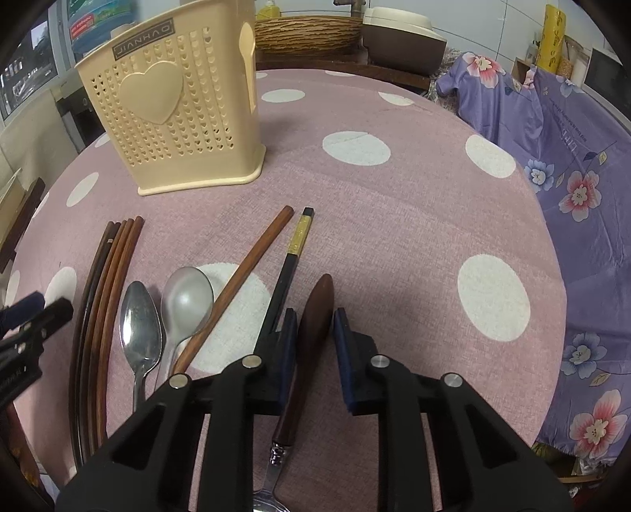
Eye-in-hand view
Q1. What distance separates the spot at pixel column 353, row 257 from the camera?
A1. 6.1 in

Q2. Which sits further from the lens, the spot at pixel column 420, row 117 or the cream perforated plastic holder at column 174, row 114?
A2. The spot at pixel column 420, row 117

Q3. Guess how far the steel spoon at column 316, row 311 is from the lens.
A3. 4.8 in

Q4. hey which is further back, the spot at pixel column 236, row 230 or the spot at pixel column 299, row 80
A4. The spot at pixel column 299, row 80

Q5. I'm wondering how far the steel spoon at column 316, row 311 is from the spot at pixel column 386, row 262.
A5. 2.4 in

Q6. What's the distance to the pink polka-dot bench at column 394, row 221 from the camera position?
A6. 6.7 in

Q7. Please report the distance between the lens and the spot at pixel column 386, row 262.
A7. 6.0 in

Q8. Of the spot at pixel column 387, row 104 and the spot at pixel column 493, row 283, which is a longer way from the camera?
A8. The spot at pixel column 387, row 104

